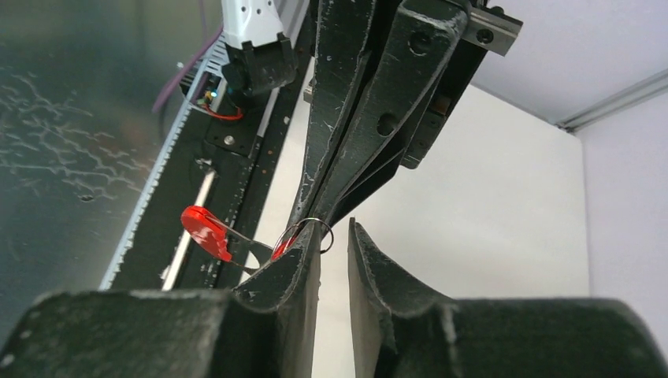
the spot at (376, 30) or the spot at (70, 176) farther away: The spot at (70, 176)
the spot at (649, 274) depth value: 63.1 cm
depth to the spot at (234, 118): 53.3 cm
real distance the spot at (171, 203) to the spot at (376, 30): 43.6 cm
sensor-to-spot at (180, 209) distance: 47.4 cm
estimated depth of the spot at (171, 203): 47.2 cm
